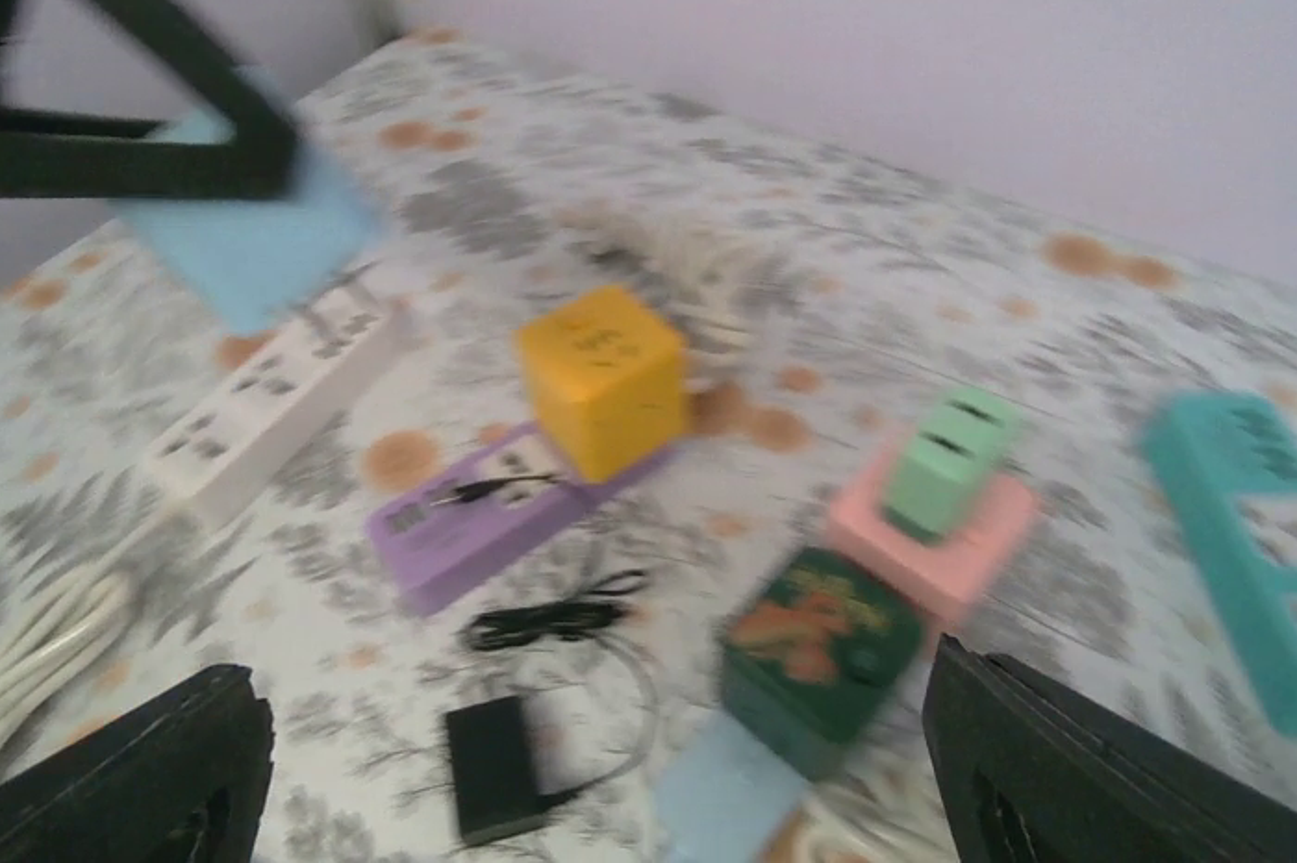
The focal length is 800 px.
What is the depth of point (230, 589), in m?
0.397
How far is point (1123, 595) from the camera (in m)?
0.361
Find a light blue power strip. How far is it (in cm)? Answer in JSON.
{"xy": [1266, 530], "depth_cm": 34.2}
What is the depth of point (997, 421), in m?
0.267
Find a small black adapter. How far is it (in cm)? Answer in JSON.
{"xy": [503, 808], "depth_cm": 30.1}
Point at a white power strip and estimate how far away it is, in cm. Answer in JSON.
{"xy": [230, 445], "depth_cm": 41.5}
